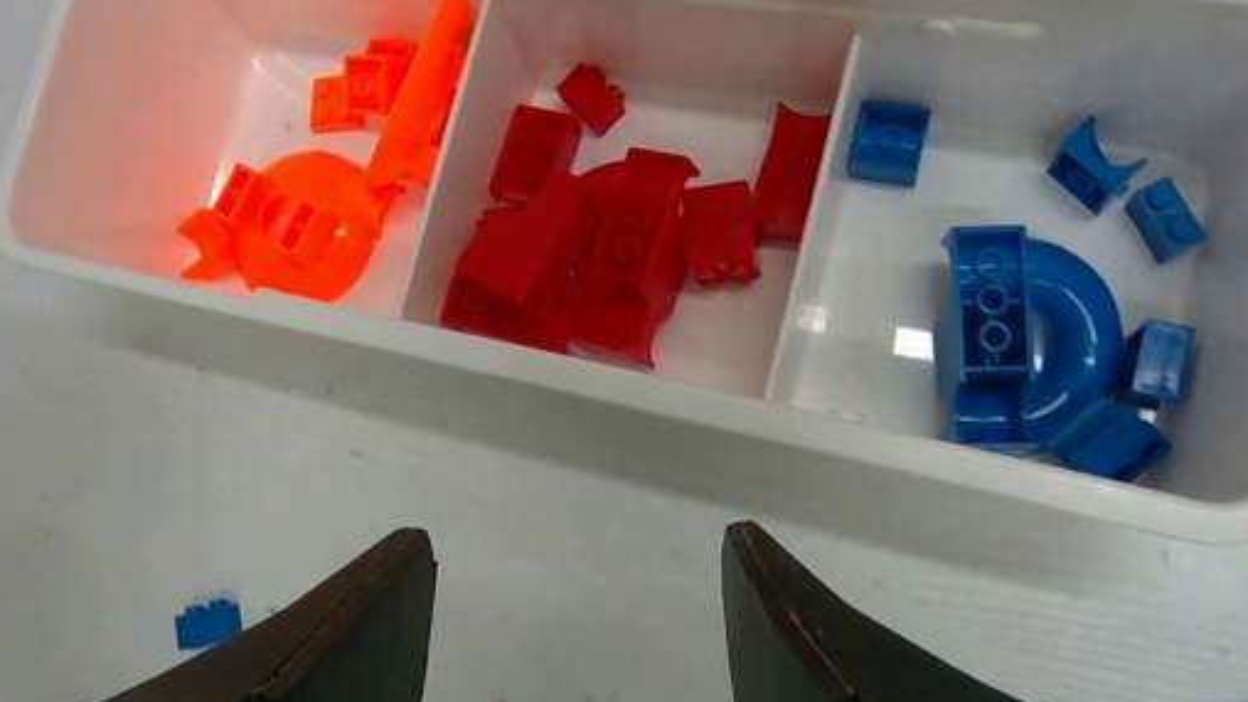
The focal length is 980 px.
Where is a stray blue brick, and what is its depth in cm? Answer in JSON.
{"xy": [892, 129], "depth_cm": 22.7}
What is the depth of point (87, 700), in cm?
27.9
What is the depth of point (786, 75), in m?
0.227
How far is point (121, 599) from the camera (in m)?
0.281
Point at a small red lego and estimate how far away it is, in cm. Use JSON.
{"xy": [587, 92], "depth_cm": 25.0}
